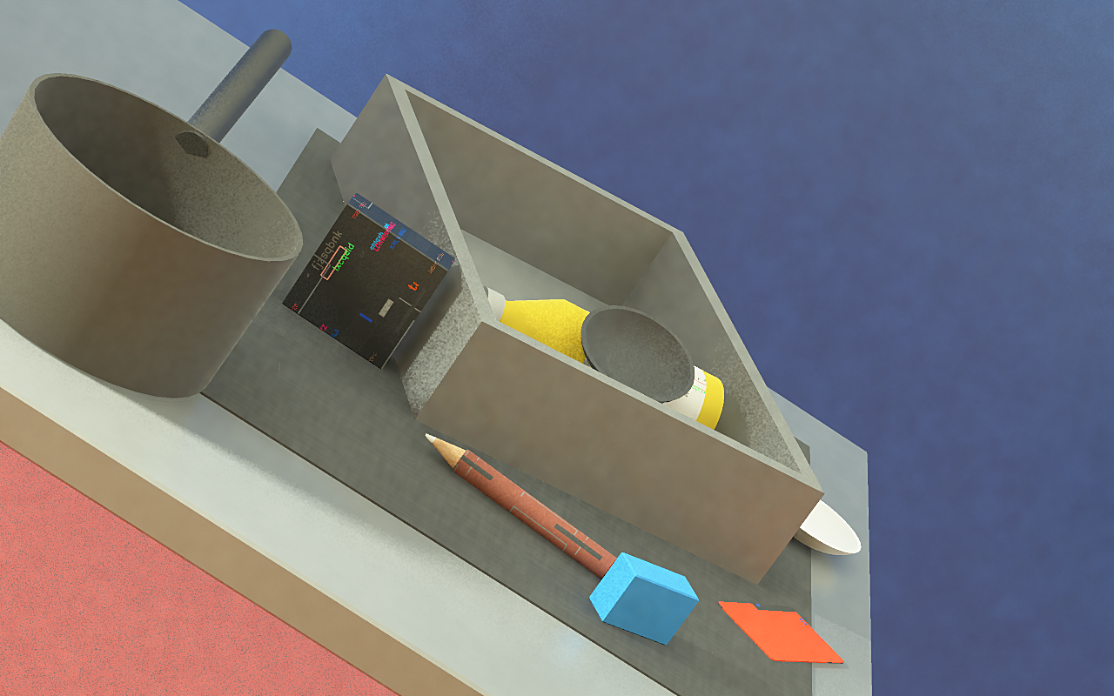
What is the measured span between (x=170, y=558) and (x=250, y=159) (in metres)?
1.73

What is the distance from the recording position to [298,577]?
1554 mm

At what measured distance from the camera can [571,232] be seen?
7.228ft

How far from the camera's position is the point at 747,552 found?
1.92m

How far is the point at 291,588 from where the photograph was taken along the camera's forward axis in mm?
1556

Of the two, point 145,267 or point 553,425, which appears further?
point 553,425

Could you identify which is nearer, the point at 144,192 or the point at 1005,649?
the point at 144,192

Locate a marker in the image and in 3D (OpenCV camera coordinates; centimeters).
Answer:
(526, 508), at (-1.8, 9.4, 177.9)

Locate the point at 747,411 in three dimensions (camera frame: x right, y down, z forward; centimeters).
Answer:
(12.5, 4.2, 201.0)

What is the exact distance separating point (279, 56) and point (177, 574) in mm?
1918

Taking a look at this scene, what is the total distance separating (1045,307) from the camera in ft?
14.11

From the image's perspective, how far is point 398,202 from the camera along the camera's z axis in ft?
6.57

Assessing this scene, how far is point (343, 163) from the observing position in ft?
6.98

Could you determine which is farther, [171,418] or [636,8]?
[636,8]

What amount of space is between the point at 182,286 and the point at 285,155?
1.721 feet

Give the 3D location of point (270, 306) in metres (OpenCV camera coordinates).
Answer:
(-0.173, -0.025, 1.843)

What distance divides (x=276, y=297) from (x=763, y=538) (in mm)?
341

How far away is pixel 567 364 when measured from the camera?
1.83 meters

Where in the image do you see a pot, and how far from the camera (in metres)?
(123,258), 1.579 metres
